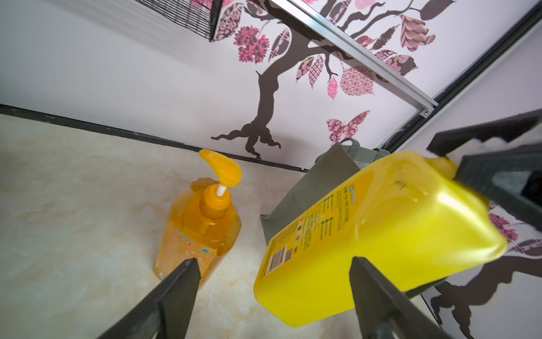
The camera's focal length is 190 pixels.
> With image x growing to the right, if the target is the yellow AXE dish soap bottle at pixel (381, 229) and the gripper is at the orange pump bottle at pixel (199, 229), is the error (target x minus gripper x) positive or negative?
Positive.
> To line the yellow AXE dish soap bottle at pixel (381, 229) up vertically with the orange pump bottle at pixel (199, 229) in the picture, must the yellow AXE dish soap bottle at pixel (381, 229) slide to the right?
No.
